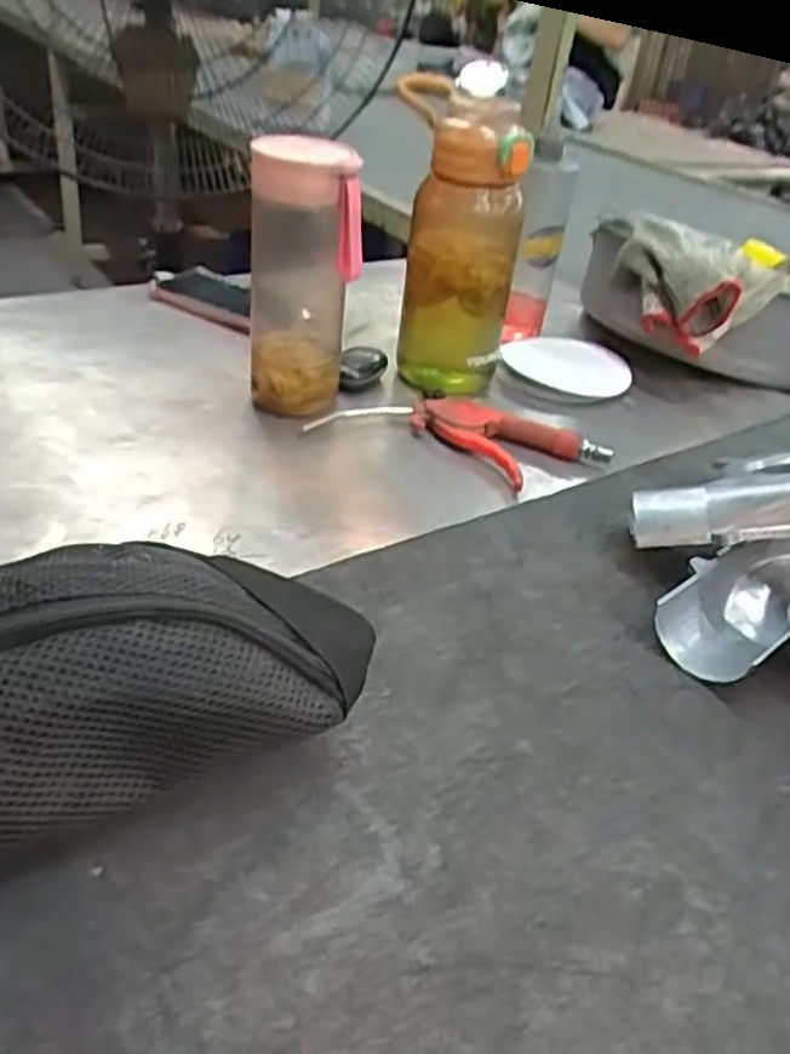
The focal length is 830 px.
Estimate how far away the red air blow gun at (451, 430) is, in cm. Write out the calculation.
Endpoints: (302, 426), (612, 456)
Actual size ≈ 23.5 cm
Size in the image = √((612 - 302)² + (456 - 426)²) = 311 px
Depth = focal length × actual size / size in the image = 830 × 23.5 / 311 = 62.7 cm
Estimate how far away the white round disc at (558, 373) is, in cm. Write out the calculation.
Endpoints: (500, 359), (632, 378)
Actual size ≈ 12.4 cm
Size in the image = √((632 - 500)² + (378 - 359)²) = 133 px
Depth = focal length × actual size / size in the image = 830 × 12.4 / 133 = 77.4 cm
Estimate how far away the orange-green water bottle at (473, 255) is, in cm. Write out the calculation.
Endpoints: (446, 78), (446, 395)
Actual size ≈ 25.5 cm
Size in the image = 395 - 78 = 317 px
Depth = focal length × actual size / size in the image = 830 × 25.5 / 317 = 66.8 cm
